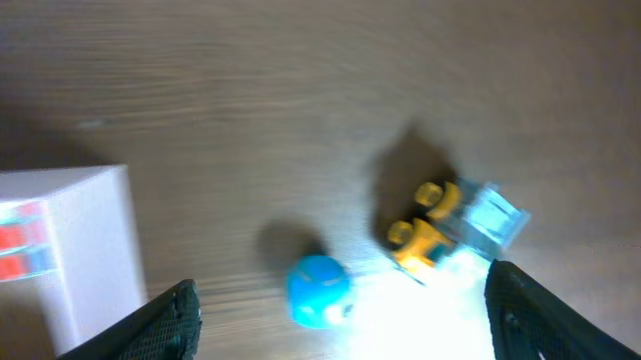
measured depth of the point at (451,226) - 25.7 centimeters
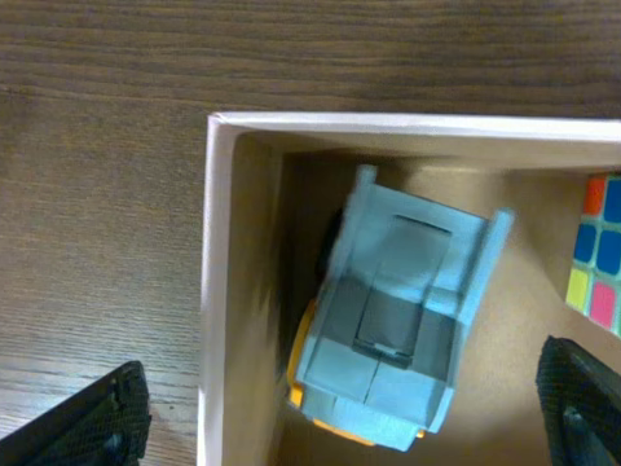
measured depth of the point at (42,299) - 22.8 centimeters
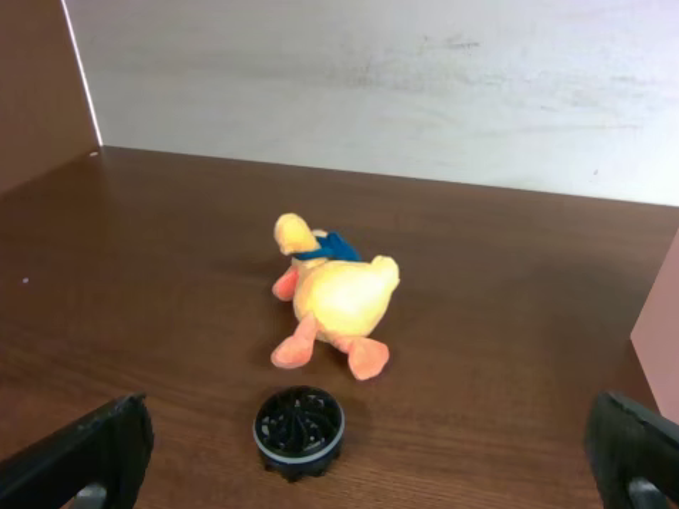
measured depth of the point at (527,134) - 54.8 centimeters
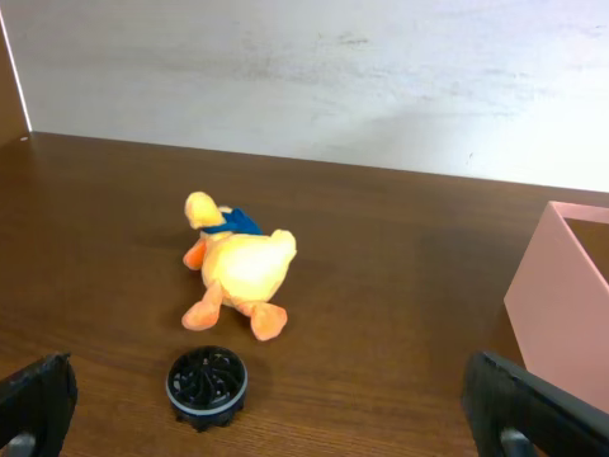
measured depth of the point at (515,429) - 8.0 centimeters
